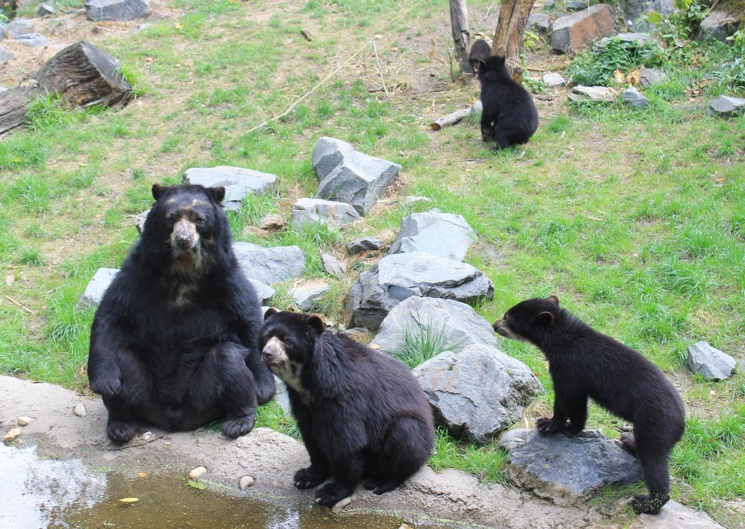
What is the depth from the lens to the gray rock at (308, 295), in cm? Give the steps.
Opposite edges: (293, 303), (327, 282)
Actual size parallel to the image plane ≈ 37.0 cm
Size in the image = sqrt((327 - 293)^2 + (303 - 282)^2) = 40 px
Focal length ≈ 760 px
Depth = focal length * actual size / size in the image = 760 * 37.0 / 40 = 703.0 cm
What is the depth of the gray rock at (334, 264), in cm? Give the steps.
Opposite edges: (320, 255), (346, 270)
Actual size parallel to the image plane ≈ 30.8 cm
Size in the image = sqrt((346 - 320)^2 + (270 - 255)^2) = 30 px
Depth = focal length * actual size / size in the image = 760 * 30.8 / 30 = 780.3 cm
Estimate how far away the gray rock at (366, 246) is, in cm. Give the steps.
Opposite edges: (346, 248), (381, 241)
Actual size parallel to the image plane ≈ 37.4 cm
Size in the image = sqrt((381 - 346)^2 + (248 - 241)^2) = 36 px
Depth = focal length * actual size / size in the image = 760 * 37.4 / 36 = 789.6 cm
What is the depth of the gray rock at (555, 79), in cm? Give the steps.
Opposite edges: (542, 78), (566, 81)
Actual size parallel to the image plane ≈ 39.3 cm
Size in the image = sqrt((566 - 542)^2 + (81 - 78)^2) = 24 px
Depth = focal length * actual size / size in the image = 760 * 39.3 / 24 = 1244.5 cm
